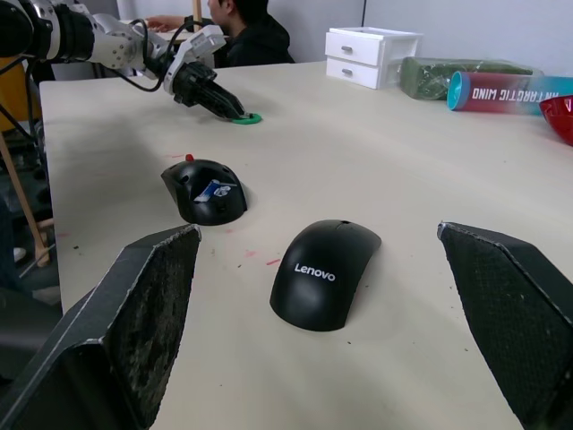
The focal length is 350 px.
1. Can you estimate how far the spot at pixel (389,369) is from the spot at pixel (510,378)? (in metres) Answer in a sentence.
The actual distance between the spot at pixel (510,378) and the spot at pixel (389,369) is close to 0.12 metres.
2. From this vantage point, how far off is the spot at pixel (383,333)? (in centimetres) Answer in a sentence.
The spot at pixel (383,333) lies at roughly 21 centimetres from the camera.
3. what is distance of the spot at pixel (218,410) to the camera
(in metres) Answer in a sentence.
Seen from the camera, the spot at pixel (218,410) lies at a depth of 0.16 metres.
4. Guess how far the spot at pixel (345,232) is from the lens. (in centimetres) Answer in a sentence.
The depth of the spot at pixel (345,232) is 25 centimetres.
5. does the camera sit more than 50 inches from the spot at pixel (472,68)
no
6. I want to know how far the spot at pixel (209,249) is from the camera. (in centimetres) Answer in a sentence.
The camera sees the spot at pixel (209,249) at a depth of 27 centimetres.
